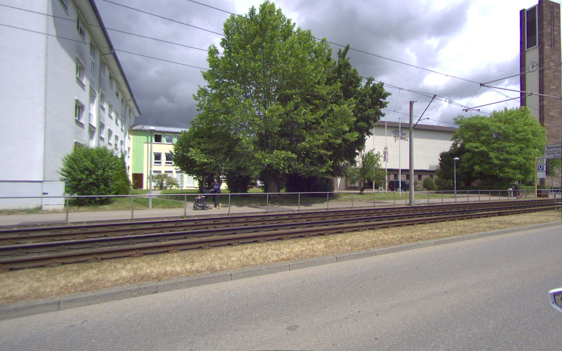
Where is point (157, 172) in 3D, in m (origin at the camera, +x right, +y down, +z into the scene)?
(-18.44, -0.69, 42.22)

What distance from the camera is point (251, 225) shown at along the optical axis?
942 cm

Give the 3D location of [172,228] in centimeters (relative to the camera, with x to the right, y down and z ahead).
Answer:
(-366, 161, 952)

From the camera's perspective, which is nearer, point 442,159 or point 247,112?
point 247,112

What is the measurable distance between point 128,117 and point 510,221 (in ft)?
149

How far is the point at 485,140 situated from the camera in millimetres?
37385

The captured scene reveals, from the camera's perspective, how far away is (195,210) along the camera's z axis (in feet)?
45.0

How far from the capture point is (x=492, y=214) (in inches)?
530

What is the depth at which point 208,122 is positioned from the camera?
20.2 m

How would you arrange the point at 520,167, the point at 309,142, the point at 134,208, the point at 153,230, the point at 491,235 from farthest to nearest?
the point at 520,167 → the point at 309,142 → the point at 134,208 → the point at 153,230 → the point at 491,235

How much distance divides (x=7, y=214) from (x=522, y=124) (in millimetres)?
48680

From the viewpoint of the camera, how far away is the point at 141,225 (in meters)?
9.06

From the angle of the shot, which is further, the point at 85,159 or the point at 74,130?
the point at 74,130

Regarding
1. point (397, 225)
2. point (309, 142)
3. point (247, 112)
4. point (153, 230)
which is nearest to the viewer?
point (153, 230)

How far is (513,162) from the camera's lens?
3507 cm

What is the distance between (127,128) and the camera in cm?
4268

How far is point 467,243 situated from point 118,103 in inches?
1494

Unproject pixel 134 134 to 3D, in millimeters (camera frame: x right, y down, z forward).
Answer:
(-22454, -6218, 43485)

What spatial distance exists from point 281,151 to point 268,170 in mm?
4703

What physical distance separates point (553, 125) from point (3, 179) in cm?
7808

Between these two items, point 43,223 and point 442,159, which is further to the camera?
point 442,159

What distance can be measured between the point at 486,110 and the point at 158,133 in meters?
54.1

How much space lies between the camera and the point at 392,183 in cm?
5551
